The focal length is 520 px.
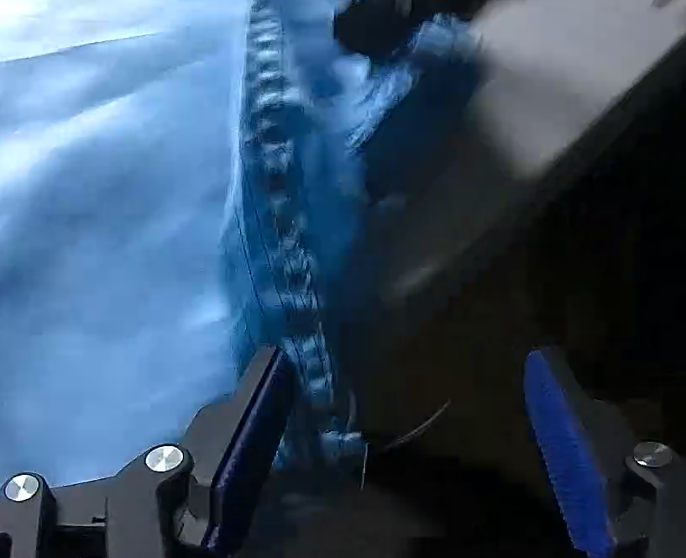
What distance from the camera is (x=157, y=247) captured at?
15.1 centimetres

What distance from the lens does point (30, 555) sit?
5.8 cm

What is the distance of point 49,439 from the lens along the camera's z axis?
134 mm

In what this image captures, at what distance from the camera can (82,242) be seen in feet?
0.489

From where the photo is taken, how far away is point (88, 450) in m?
0.134

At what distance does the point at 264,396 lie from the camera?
0.100 m

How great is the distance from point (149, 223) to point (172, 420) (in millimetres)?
60

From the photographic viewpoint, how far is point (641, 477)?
0.066 metres

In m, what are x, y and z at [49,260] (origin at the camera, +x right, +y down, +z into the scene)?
(-0.095, -0.003, 0.147)

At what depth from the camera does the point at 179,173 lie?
156 mm

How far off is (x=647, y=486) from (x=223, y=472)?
0.219 feet

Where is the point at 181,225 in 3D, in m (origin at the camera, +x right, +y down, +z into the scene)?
(-0.050, -0.015, 0.153)

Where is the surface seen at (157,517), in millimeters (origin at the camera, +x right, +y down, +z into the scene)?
(-28, 36, 68)

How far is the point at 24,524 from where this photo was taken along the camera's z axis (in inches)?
2.50
